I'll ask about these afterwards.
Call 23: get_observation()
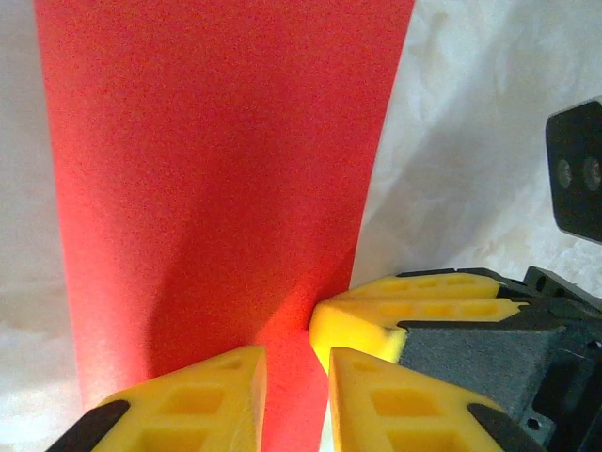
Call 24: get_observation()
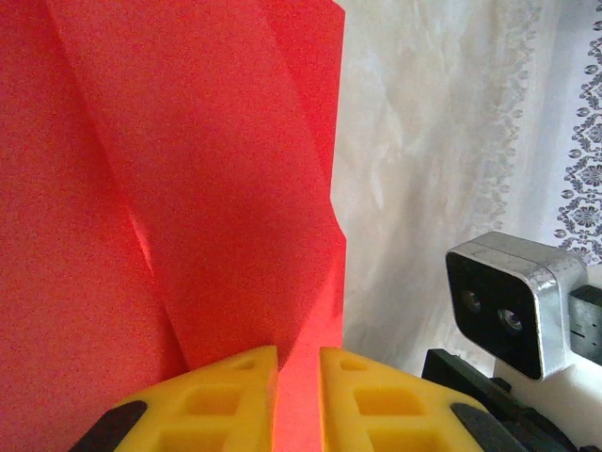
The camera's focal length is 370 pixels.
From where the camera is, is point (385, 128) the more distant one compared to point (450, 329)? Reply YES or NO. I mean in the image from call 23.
YES.
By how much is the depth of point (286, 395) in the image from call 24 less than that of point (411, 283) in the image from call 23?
38 mm.
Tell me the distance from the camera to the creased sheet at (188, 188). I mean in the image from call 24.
About 70 mm.
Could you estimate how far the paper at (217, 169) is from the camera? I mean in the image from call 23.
About 90 mm.
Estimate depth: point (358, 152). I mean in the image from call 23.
About 116 mm.
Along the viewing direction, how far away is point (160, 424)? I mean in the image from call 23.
About 58 mm.
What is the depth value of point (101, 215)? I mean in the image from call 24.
About 58 mm.
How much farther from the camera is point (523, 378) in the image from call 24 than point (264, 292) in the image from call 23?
38 mm.
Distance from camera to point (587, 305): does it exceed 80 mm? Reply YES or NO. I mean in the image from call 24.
YES.
